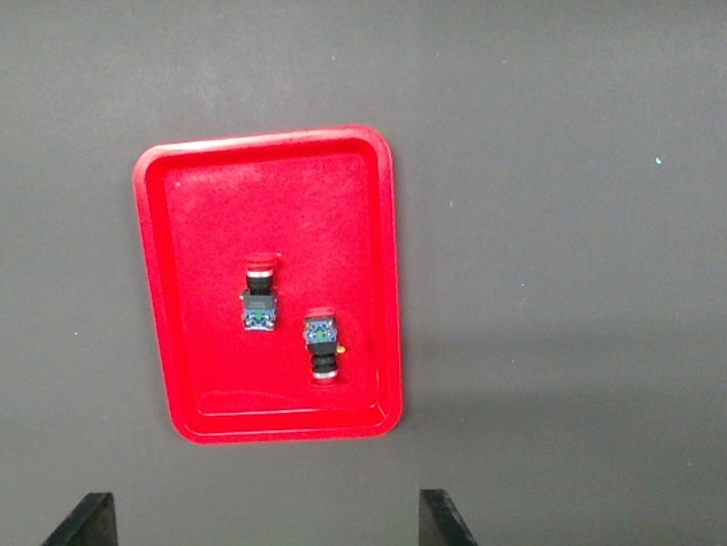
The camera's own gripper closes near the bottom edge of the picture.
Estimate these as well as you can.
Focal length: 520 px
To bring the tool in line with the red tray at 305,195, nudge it right.
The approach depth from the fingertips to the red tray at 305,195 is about 40cm.
